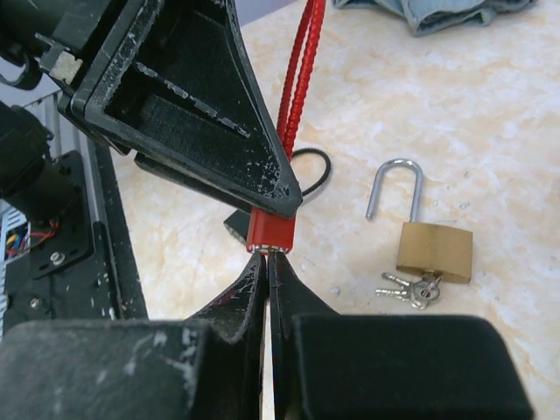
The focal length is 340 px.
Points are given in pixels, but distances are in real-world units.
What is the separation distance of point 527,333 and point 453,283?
0.06 metres

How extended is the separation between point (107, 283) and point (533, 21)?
613mm

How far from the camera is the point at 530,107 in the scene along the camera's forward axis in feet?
1.20

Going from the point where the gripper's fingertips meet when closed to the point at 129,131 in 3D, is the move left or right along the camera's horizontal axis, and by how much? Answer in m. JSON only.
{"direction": "left", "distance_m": 0.047}

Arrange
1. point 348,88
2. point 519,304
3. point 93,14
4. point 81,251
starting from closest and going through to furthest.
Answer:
point 93,14
point 519,304
point 81,251
point 348,88

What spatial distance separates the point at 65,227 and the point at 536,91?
22.10 inches

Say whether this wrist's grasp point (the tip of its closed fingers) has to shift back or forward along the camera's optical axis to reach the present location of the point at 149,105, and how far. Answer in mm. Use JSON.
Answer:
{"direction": "back", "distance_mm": 23}

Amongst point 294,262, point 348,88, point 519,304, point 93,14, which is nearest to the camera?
point 93,14

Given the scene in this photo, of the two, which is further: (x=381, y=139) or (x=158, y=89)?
(x=381, y=139)

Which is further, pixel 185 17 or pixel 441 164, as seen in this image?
pixel 441 164

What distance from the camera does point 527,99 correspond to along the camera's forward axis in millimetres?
373

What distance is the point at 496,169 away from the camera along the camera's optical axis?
0.33 meters

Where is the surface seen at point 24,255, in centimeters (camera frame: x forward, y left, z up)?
(39.6, 29.8, -4.9)

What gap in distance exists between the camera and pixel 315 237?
1.091 feet

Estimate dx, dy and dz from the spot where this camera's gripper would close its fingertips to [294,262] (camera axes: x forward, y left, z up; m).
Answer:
(0.174, -0.017, -0.026)

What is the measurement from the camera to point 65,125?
0.55 metres

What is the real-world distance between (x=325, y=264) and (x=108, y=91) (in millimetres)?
242

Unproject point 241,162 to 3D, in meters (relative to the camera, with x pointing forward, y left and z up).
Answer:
(0.135, 0.015, 0.020)

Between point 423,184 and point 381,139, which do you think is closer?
point 423,184

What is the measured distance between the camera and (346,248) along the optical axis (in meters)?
0.32

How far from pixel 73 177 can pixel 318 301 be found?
46.8cm

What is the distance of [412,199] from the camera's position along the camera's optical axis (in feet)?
1.09

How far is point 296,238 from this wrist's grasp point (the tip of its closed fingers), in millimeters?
189

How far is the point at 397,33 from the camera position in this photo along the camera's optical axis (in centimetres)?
49.5

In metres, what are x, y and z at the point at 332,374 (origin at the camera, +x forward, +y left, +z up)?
(0.031, -0.005, -0.015)

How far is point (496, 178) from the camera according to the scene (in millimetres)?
326

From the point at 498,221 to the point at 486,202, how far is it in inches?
0.86
